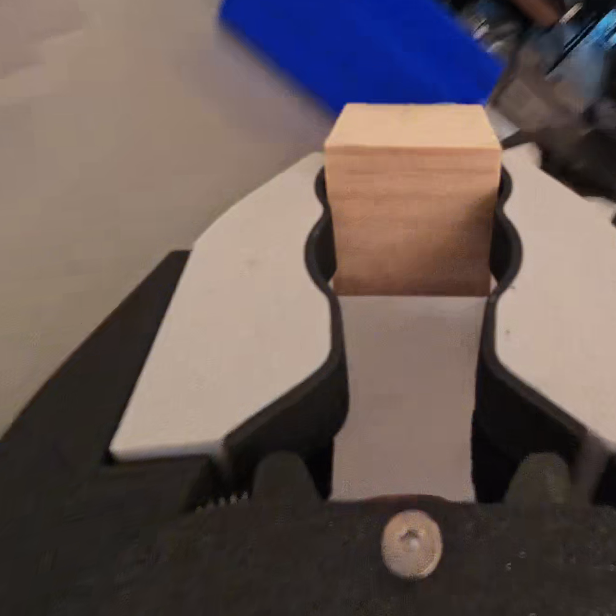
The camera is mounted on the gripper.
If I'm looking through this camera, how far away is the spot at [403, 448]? 13.8 in.
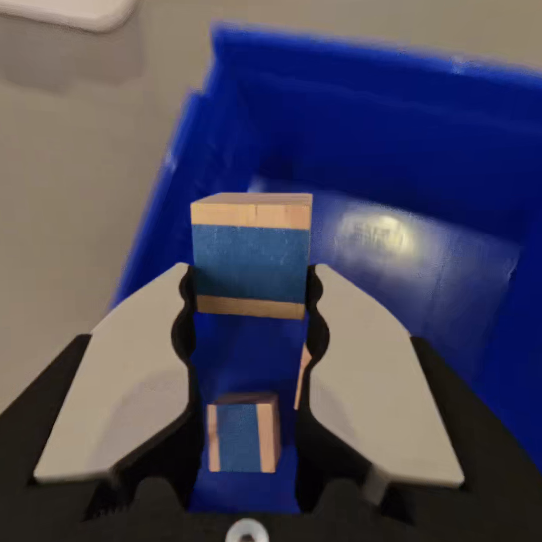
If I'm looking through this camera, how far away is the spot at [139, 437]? 2.5 in.
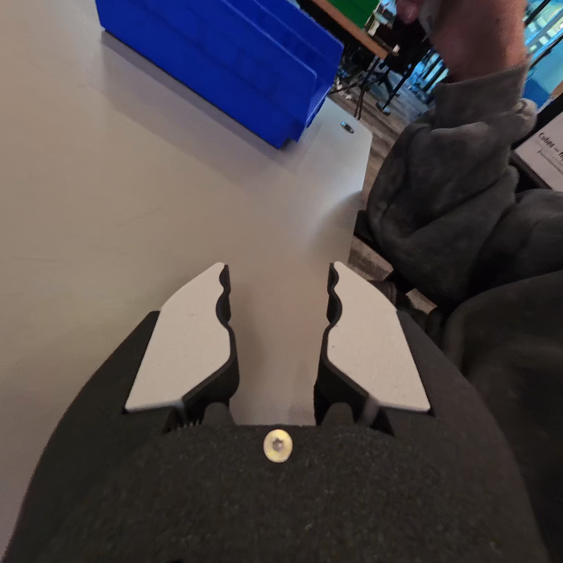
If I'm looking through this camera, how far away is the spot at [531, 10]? 141.3 in.
